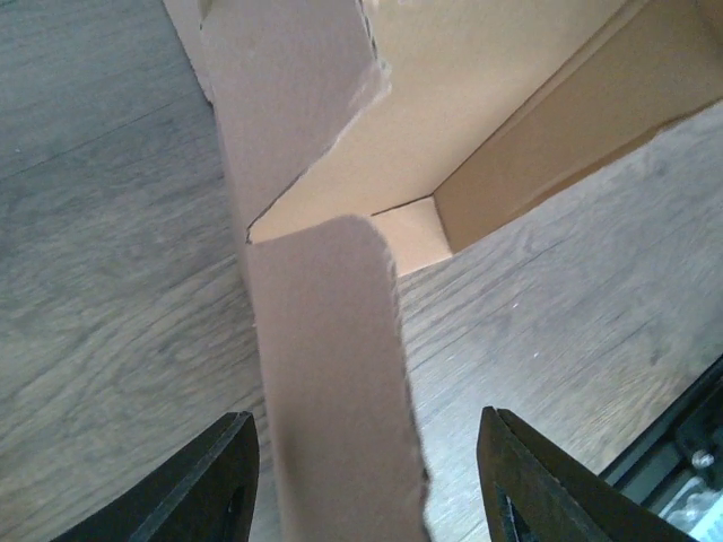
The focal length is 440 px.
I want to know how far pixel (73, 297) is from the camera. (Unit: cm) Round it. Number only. 33
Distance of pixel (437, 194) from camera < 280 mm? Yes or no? no
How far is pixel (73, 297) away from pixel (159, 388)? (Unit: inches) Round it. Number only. 4
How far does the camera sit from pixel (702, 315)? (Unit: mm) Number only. 468
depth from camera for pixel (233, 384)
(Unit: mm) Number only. 342
